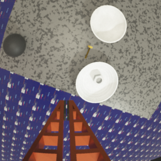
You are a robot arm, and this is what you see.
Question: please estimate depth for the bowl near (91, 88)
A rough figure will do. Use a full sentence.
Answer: The bowl near (91, 88) sits 41 cm from the camera.

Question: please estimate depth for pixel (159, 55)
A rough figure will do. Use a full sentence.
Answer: Pixel (159, 55) sits 40 cm from the camera.

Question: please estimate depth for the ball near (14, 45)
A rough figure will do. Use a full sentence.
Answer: The ball near (14, 45) sits 27 cm from the camera.

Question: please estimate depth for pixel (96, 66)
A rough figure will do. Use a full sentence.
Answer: Pixel (96, 66) sits 38 cm from the camera.

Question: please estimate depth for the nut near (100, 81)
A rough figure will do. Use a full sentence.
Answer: The nut near (100, 81) sits 40 cm from the camera.

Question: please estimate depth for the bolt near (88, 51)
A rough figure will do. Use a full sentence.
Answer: The bolt near (88, 51) sits 36 cm from the camera.

